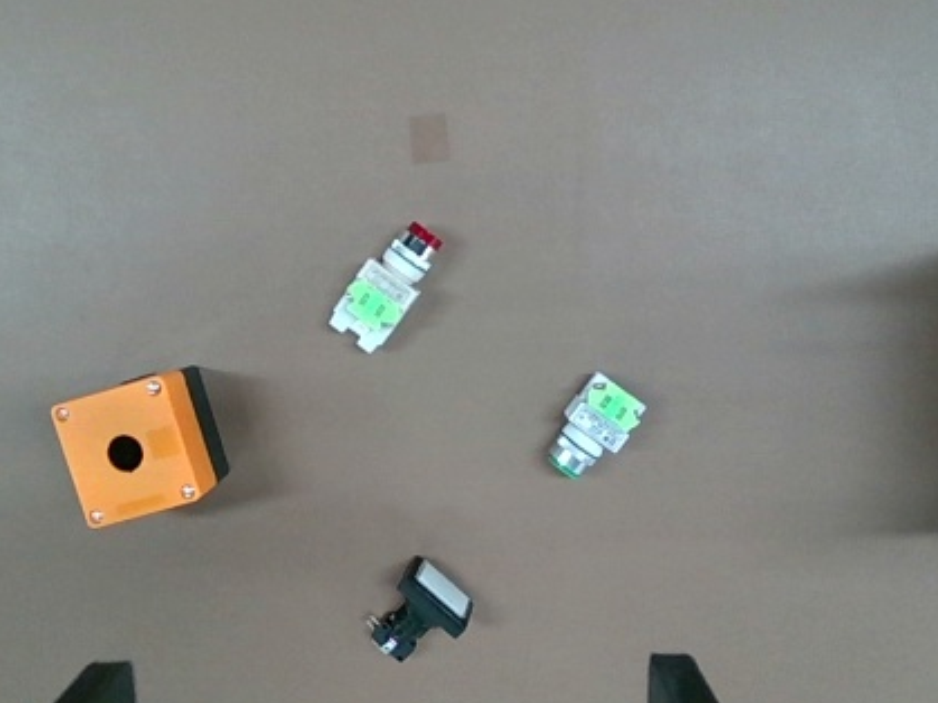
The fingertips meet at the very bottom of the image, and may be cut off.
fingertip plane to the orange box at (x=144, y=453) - 13.0 inches
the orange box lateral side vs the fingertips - Left
